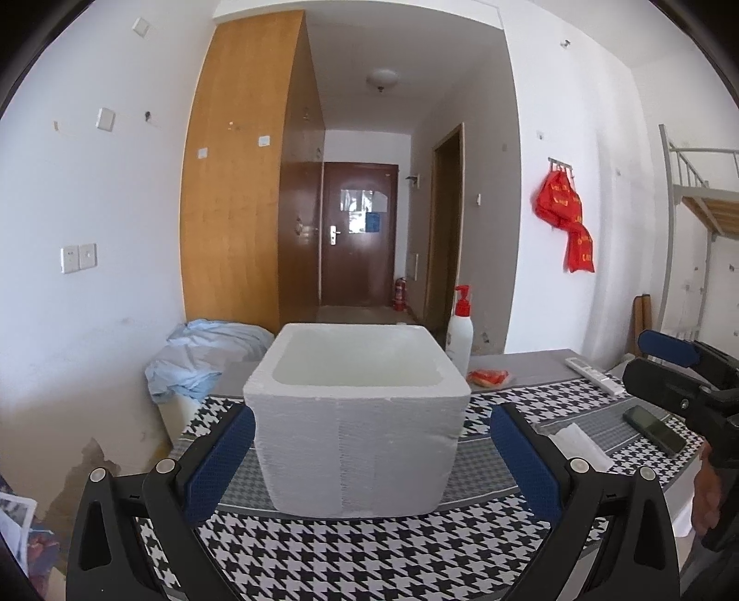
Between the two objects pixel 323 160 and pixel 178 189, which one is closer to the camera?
pixel 178 189

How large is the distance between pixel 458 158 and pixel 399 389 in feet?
9.065

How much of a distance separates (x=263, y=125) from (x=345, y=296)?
2.964m

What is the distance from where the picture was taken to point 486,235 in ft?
5.682

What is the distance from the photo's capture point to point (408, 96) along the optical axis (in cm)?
227.5

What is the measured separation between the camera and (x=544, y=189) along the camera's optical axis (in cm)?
122.3

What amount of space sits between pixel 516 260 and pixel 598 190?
90.7 cm

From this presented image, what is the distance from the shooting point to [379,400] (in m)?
0.202

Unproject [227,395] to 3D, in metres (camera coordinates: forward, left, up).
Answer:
(0.465, 0.267, -0.135)

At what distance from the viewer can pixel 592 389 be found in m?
0.489

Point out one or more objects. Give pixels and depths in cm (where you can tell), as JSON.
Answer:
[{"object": "houndstooth table cloth", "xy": [369, 555], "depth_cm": 20.7}, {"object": "white foam box", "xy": [355, 416], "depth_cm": 20.5}, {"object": "phone", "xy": [653, 430]}]

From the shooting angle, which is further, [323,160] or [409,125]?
[323,160]

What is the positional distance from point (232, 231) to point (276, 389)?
1384 millimetres

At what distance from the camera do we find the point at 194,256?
1.314 metres

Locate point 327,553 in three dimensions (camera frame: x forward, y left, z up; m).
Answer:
(0.205, 0.043, -0.224)

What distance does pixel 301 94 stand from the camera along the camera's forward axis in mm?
1416

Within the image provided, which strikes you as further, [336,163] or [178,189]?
[336,163]

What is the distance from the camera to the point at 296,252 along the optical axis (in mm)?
1921
